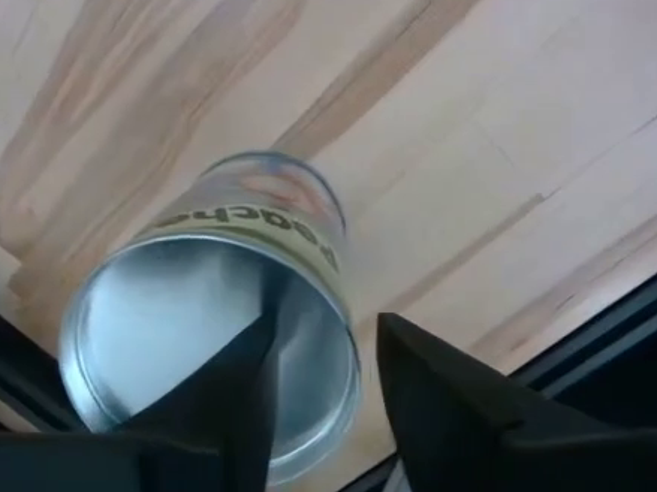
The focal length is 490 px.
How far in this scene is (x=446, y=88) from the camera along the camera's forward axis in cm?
18.3

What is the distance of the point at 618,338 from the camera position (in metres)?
0.219

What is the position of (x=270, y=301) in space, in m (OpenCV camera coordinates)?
(-0.013, 0.012, 0.106)

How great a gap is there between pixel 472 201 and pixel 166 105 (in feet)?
0.414

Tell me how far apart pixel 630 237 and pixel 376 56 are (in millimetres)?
125

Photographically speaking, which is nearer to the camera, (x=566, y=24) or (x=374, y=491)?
(x=566, y=24)

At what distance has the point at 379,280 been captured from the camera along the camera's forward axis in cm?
21.3

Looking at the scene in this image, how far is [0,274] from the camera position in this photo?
21.2cm

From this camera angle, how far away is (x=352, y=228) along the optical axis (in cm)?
20.4

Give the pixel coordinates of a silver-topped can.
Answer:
(207,344)

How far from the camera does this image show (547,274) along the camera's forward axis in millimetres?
212

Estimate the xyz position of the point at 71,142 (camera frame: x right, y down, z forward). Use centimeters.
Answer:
(-10.5, -4.2, 18.9)

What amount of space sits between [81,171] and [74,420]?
0.408ft

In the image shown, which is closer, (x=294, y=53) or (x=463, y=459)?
(x=463, y=459)

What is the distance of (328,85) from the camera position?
18.2 centimetres

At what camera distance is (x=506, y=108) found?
7.32 inches

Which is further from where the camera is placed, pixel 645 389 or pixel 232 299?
pixel 645 389

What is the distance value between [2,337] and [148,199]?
105mm
